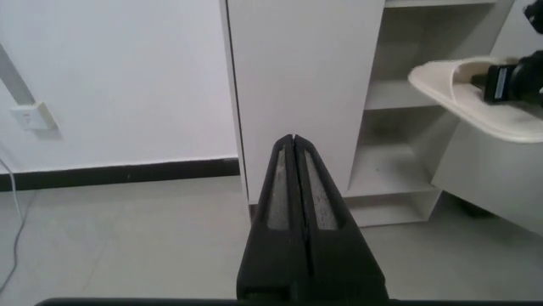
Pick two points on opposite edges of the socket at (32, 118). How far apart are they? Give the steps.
Physical size ≈ 5.5 cm
Edge pixels: (30, 105), (35, 129)
Apparent size = √((35 - 30)² + (129 - 105)²) = 25 px
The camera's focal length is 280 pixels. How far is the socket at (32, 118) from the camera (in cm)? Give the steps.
Depth = focal length · physical size / apparent size = 280 · 5.5 / 25 = 61.6 cm
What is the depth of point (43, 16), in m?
0.52
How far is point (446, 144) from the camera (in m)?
0.52
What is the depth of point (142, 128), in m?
0.67
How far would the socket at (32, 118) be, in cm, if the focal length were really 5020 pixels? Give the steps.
Depth = focal length · physical size / apparent size = 5020 · 5.5 / 25 = 1104.4 cm
